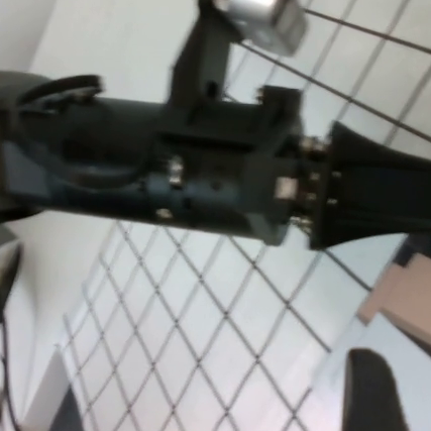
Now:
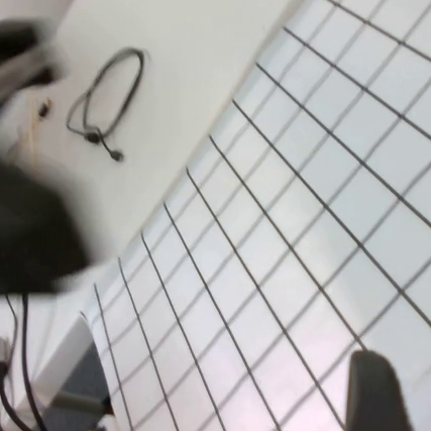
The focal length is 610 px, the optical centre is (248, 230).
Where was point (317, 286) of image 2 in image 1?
[249, 262]
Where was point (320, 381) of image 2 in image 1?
[260, 354]
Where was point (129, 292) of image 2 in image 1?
[94, 314]
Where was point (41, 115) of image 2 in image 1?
hidden
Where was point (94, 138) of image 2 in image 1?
hidden
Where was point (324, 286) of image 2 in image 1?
[255, 260]
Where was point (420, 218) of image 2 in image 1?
hidden
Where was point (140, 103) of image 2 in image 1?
hidden
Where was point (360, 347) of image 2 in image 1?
[291, 312]
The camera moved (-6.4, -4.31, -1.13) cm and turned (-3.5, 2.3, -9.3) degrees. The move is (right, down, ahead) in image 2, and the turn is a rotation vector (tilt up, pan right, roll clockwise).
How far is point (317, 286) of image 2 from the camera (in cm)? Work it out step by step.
Same point in image 1: (249, 262)
Lens distortion: small
Corrected for the turn = (249, 262) rotated by (3.5, -2.3, 9.3) degrees = (222, 223)
Disparity in x = 222 - 317 = -95 px
Pixels from centre = 222 - 248 = -26 px
Depth = (focal length × move right - pixels from centre × move ahead) / disparity = (610 × (-6.4) - (-26) × (-1.13)) / (-95) = (-3904 - 29.38) / (-95) = -3933.38 / (-95) = 41.4 cm
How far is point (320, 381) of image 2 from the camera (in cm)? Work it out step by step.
Same point in image 1: (260, 354)
Lens distortion: small
Corrected for the turn = (260, 354) rotated by (3.5, -2.3, 9.3) degrees = (219, 314)
Disparity in x = 219 - 320 = -101 px
Pixels from centre = 219 - 248 = -29 px
Depth = (focal length × move right - pixels from centre × move ahead) / disparity = (610 × (-6.4) - (-29) × (-1.13)) / (-101) = (-3904 - 32.77) / (-101) = -3936.77 / (-101) = 39.0 cm
